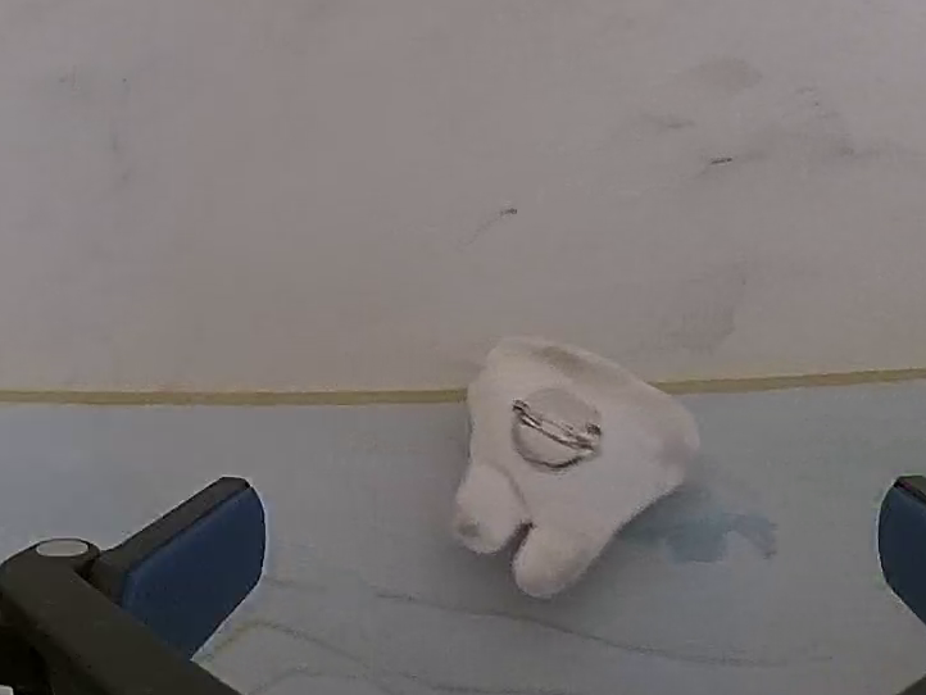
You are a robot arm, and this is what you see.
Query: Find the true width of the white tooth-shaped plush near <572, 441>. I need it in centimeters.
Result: Looks like 4.2cm.
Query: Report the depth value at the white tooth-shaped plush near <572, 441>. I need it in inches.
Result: Depth: 7.9in.
